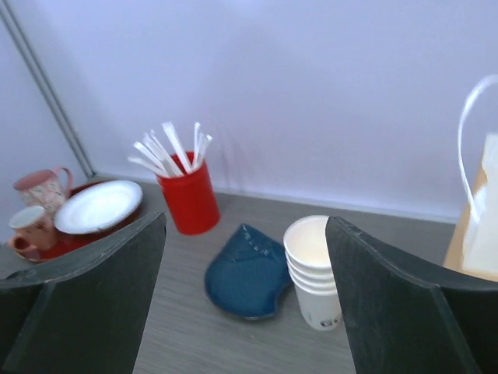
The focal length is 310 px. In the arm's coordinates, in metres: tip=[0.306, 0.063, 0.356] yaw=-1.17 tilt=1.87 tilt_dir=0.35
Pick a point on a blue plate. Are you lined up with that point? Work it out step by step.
Blue plate: pixel (246, 278)
Where the gripper would land if lowered straight down: below the picture
Error right in the picture ~ -0.054 m
Error up in the picture ~ 0.250 m
Picture right, in the arm's axes = (cos(yaw), sin(yaw)) = (cos(-1.17), sin(-1.17)) = (0.390, -0.921)
Picture up, in the arm's axes = (-sin(yaw), cos(yaw)) = (0.921, 0.390)
Move = error right * picture right + error up * picture up = -0.054 * (0.390, -0.921) + 0.250 * (0.921, 0.390) = (0.209, 0.147) m
Target = tip + move = (0.306, 0.063) + (0.209, 0.147) = (0.515, 0.210) m
Distance to move = sqrt(0.209**2 + 0.147**2) = 0.256 m
Lined up (within 0.02 m)? 0.256 >= 0.02, so no
